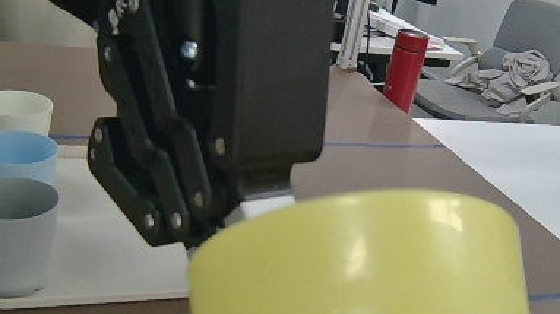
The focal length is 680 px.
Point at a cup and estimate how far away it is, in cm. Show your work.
Position in the image: (29, 200)
Edge pixels: (8, 178), (8, 297)
Size in the image = 297 - 178 = 119 px
True size: about 10.1 cm
Distance from the camera = focal length * true size / size in the image = 680 * 10.1 / 119 = 57.7 cm
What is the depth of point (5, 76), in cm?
102.6
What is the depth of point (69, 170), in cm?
79.5
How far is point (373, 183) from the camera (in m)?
0.939
